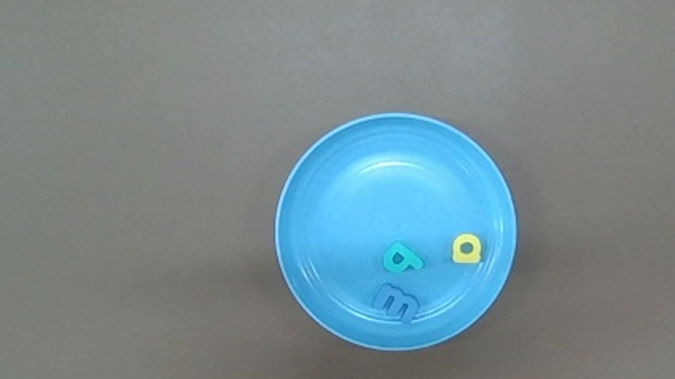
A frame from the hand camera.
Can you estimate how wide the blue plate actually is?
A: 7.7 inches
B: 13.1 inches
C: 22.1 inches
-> A
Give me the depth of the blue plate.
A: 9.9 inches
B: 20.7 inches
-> B
